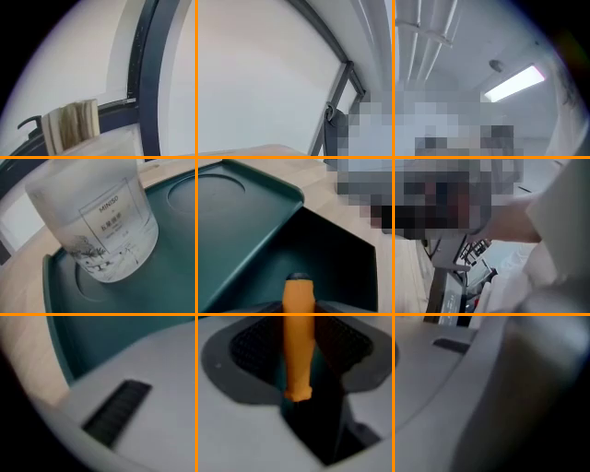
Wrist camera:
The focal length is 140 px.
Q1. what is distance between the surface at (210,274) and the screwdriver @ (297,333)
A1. 8 cm

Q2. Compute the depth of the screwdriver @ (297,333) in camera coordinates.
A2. 9 cm

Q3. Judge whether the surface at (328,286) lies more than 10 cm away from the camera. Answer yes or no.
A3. yes

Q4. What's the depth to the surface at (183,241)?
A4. 8 cm

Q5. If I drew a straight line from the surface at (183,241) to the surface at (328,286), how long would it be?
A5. 16 cm

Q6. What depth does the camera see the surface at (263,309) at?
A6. 8 cm

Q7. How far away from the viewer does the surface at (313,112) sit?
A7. 111 cm

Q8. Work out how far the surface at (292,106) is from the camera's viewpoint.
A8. 87 cm

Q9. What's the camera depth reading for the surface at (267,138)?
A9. 93 cm

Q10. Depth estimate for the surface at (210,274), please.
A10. 7 cm

